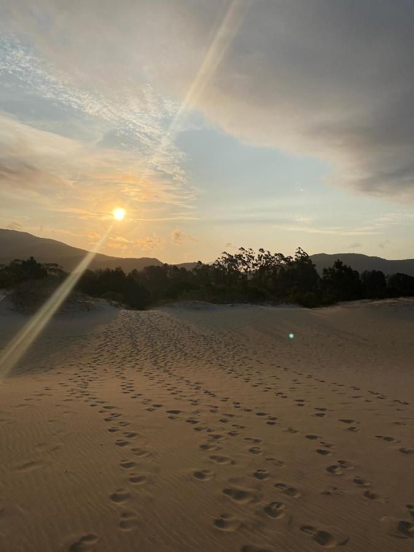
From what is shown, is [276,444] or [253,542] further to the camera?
[276,444]

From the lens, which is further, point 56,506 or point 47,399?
point 47,399

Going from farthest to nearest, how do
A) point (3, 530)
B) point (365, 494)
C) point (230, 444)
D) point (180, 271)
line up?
point (180, 271)
point (230, 444)
point (365, 494)
point (3, 530)

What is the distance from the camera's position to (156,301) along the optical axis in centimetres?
3872

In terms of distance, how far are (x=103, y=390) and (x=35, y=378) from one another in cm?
328

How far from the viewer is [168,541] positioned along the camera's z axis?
2.98 metres

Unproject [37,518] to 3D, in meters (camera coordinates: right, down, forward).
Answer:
(-1.49, 2.14, 3.14)

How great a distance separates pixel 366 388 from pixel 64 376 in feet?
27.4

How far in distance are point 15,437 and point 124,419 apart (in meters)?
1.65

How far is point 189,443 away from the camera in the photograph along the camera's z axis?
5000 millimetres

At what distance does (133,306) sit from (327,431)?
33.6 m

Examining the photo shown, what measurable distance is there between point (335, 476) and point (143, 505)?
223cm

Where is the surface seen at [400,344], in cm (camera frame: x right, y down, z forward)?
(937, 332, 1730)

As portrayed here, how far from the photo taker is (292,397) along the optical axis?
792cm

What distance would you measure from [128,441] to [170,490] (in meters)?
1.45

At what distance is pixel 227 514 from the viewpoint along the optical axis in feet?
11.0

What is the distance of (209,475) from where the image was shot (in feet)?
13.4

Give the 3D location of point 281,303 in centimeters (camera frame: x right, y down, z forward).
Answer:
(662, 241, 3155)

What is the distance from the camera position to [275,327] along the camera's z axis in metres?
20.5

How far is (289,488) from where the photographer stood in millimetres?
3842

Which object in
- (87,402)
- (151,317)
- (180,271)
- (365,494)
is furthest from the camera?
(180,271)

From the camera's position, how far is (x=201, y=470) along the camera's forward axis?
4.19 m

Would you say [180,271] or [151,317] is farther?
[180,271]
